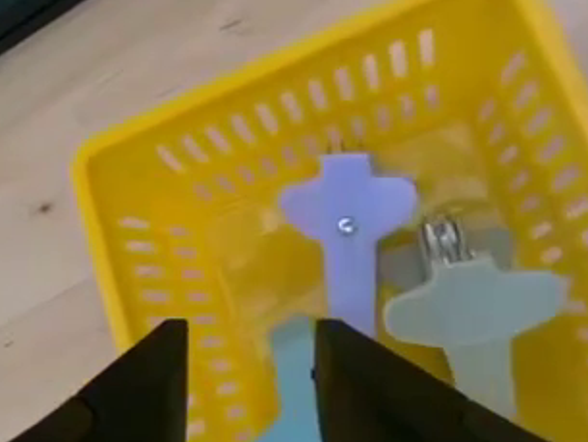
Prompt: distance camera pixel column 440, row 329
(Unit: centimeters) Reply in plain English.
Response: The depth of pixel column 440, row 329 is 15.1 cm.

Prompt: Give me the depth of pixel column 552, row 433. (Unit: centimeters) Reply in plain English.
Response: The estimated depth of pixel column 552, row 433 from the camera is 17.7 cm.

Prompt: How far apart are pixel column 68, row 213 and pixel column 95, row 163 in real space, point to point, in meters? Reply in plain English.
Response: Between pixel column 68, row 213 and pixel column 95, row 163, the distance is 0.068 m.

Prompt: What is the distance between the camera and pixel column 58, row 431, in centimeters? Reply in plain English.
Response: In this image, the depth of pixel column 58, row 431 is roughly 6.2 cm.

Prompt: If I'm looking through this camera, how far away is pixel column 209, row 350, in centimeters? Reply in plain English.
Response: In camera coordinates, pixel column 209, row 350 has a depth of 18.1 cm.

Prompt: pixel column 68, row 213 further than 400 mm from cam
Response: No

